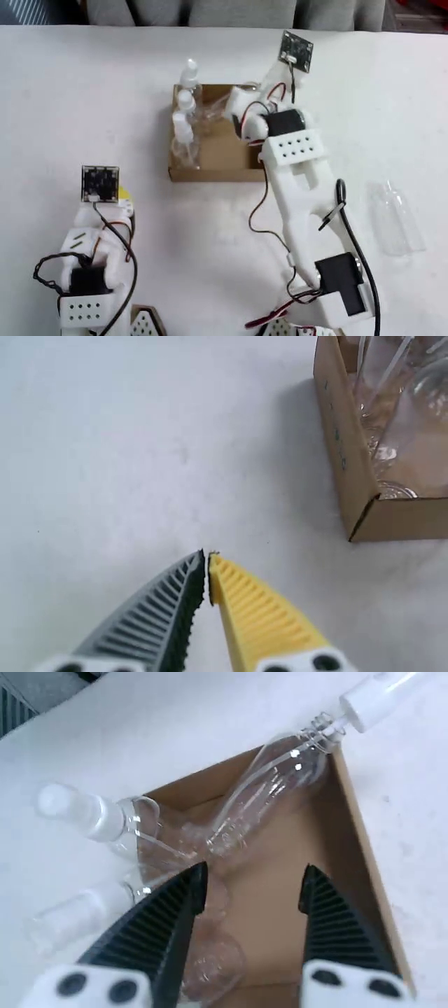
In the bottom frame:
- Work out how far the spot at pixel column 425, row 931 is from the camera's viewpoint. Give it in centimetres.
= 19.4
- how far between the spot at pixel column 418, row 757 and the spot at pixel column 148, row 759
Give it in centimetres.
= 23.8
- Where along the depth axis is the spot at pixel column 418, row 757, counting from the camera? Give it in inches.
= 8.4
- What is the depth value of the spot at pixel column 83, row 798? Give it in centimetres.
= 15.3
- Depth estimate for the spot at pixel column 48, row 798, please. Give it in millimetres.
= 138
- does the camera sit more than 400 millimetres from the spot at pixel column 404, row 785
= nope
